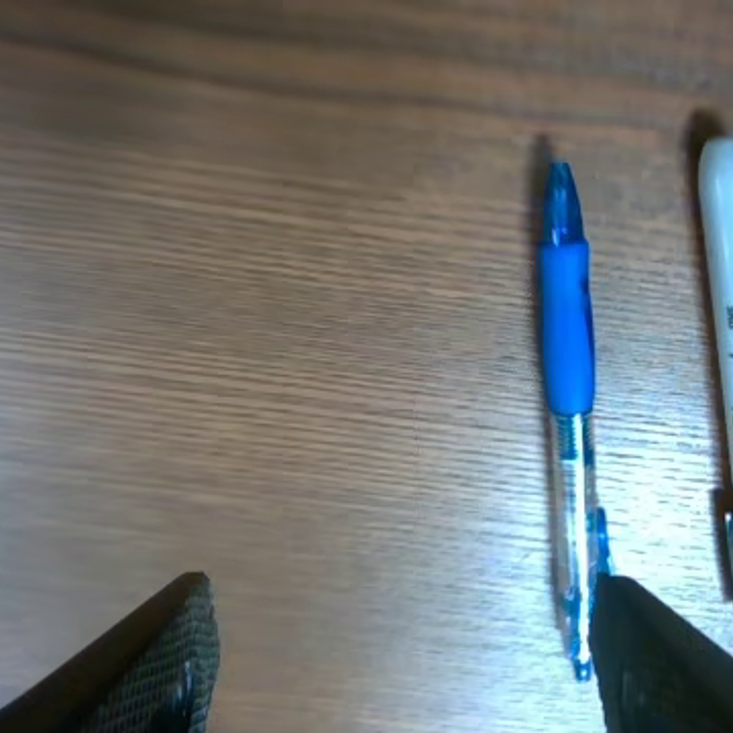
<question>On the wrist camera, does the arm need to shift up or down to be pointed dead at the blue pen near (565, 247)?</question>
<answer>Up</answer>
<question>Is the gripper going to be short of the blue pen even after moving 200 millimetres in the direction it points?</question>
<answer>No</answer>
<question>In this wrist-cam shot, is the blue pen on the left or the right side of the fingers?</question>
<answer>Right</answer>
